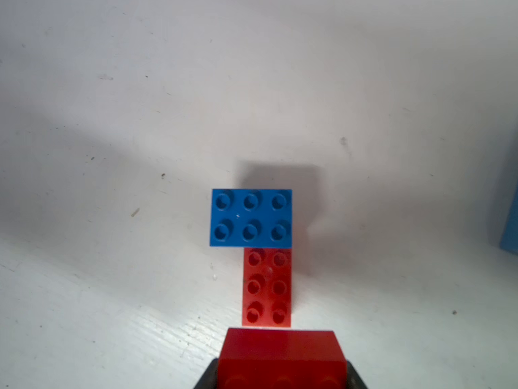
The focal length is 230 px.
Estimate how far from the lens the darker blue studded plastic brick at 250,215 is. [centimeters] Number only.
12.2
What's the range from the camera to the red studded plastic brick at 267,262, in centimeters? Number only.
13.4
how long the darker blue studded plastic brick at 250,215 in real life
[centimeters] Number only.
4.3
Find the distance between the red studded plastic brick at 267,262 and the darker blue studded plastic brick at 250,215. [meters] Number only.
0.031
